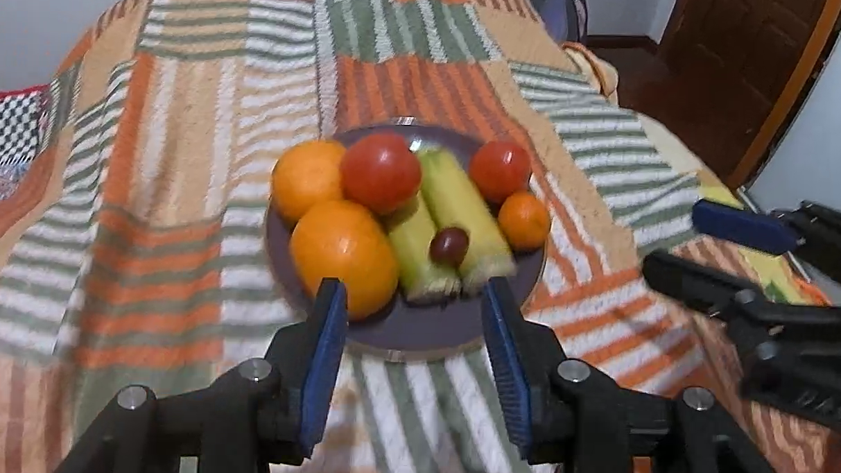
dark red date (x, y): [449, 245]
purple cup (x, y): not found
